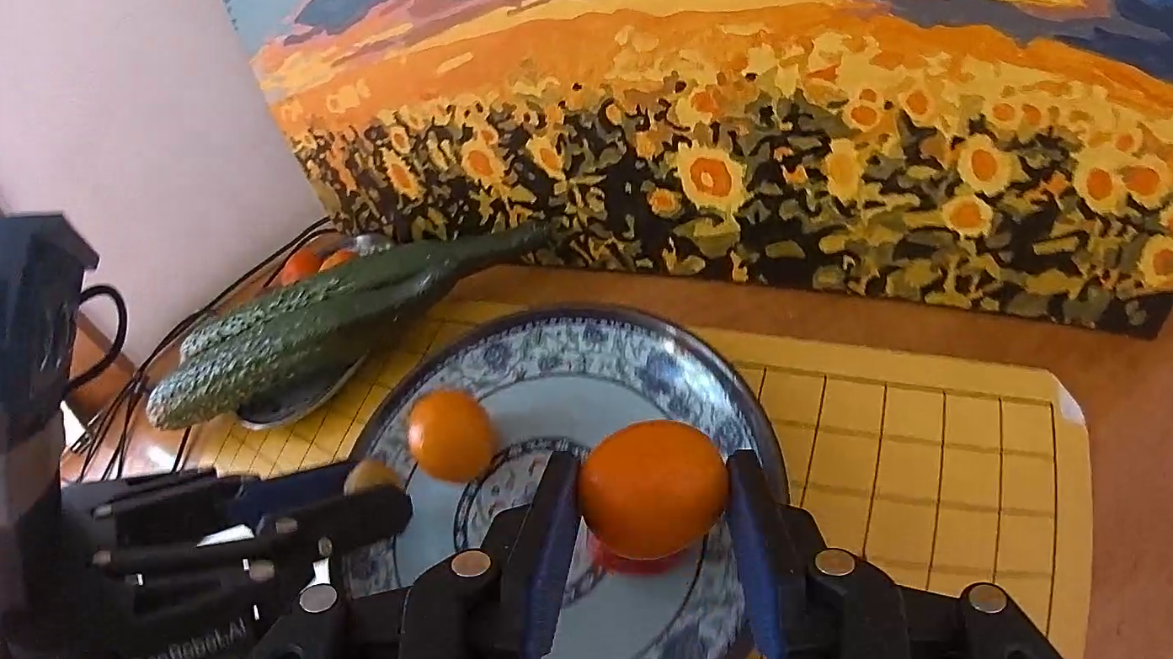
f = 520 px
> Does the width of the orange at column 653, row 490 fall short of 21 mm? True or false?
False.
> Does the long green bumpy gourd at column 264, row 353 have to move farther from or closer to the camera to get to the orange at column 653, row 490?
closer
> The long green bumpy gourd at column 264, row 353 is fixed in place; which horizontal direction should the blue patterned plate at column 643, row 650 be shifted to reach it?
left
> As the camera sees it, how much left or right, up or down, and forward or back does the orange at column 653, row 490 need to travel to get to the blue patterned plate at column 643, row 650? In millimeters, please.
left by 3, down by 65, forward by 34
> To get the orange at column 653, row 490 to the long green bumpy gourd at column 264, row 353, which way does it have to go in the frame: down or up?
up
